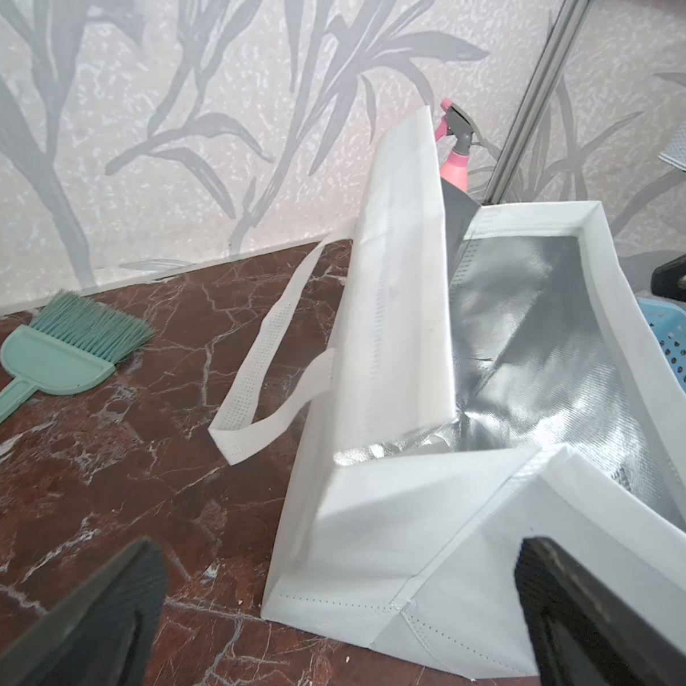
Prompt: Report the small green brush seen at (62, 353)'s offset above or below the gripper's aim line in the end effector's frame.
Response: Down by 11.2 cm.

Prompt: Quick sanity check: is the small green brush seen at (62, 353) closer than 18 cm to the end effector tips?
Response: No.

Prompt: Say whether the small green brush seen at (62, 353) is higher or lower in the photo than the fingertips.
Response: Higher.

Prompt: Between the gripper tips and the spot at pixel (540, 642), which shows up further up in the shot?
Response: The gripper tips.

